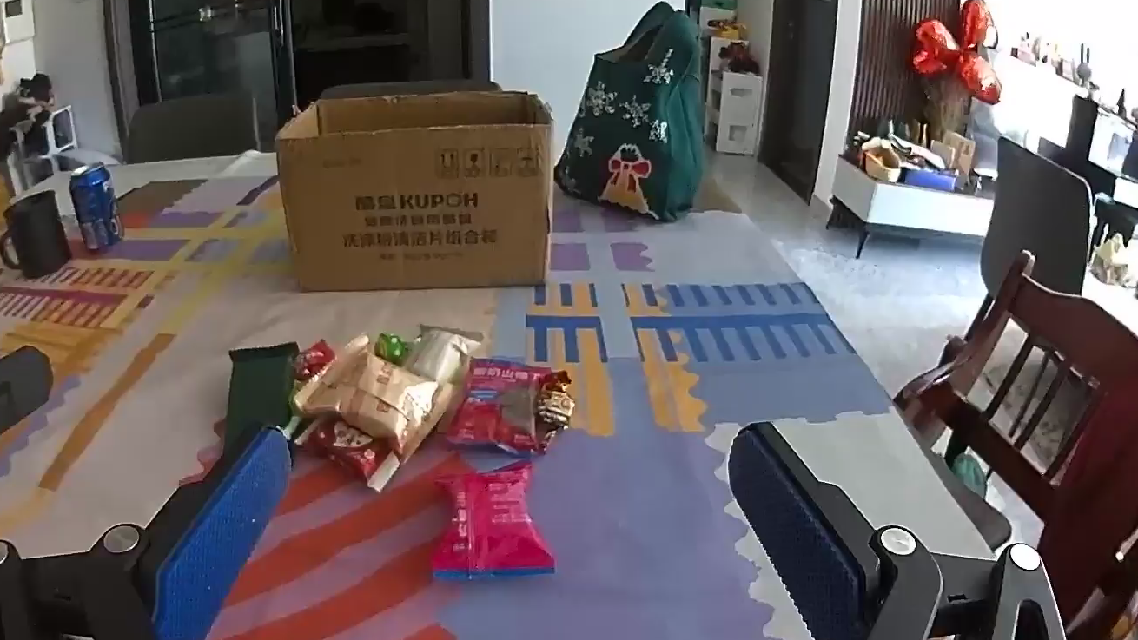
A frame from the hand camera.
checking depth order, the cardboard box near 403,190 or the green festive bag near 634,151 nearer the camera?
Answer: cardboard box
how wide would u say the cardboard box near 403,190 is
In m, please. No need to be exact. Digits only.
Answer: 0.23
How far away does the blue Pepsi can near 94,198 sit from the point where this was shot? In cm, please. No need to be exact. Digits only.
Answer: 53
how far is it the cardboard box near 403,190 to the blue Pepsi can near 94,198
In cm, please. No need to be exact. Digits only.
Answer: 45
